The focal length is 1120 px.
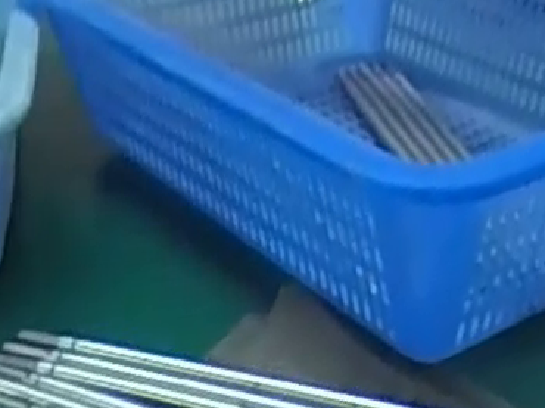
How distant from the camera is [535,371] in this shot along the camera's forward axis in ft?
1.490

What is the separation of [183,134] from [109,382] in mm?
129

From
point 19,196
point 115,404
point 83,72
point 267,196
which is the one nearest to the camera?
point 115,404

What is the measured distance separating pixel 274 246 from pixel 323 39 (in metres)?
0.253

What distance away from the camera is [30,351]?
1.478 feet

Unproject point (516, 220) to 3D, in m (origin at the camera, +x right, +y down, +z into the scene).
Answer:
(0.089, 0.006, 0.404)

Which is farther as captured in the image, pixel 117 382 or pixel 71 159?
pixel 71 159

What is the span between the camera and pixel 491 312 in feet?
1.440

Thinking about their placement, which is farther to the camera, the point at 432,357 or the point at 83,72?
the point at 83,72

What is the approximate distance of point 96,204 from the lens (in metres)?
0.630

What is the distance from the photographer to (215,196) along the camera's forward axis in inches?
20.43

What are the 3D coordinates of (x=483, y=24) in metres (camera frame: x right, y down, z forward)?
(0.119, -0.101, 0.625)

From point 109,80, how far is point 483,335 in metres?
0.229

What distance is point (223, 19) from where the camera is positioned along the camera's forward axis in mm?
697

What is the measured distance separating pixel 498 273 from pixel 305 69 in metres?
0.331

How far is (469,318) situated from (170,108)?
171 millimetres

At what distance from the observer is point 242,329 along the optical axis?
468 millimetres

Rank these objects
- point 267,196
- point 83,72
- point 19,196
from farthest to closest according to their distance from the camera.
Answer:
point 19,196 > point 83,72 > point 267,196

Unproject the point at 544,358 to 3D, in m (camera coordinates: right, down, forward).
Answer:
(0.113, 0.065, 0.457)

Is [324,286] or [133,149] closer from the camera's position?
[324,286]

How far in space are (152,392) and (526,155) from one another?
17.4 centimetres

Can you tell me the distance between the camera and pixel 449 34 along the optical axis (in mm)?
649

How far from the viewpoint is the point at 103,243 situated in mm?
635
